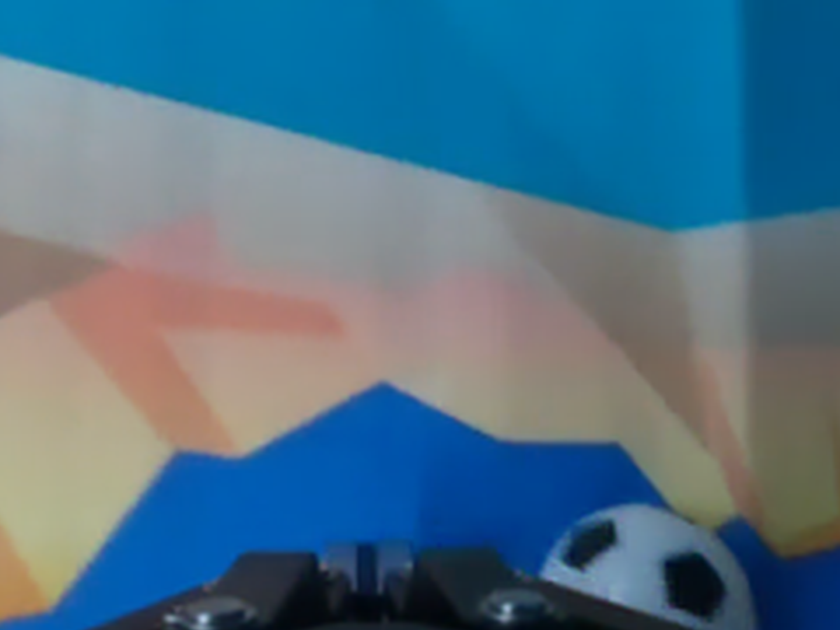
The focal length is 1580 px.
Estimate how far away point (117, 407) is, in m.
0.285
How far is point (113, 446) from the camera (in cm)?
28.5
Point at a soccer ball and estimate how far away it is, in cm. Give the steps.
Pixel: (638, 554)
Edges: (567, 532), (749, 593)
Size in the image = √((749 - 567)² + (593 - 532)²) = 192 px
Actual size ≈ 3.0 cm
Depth = focal length · actual size / size in the image = 1580 · 3.0 / 192 = 24.7 cm
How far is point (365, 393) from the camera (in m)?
0.283
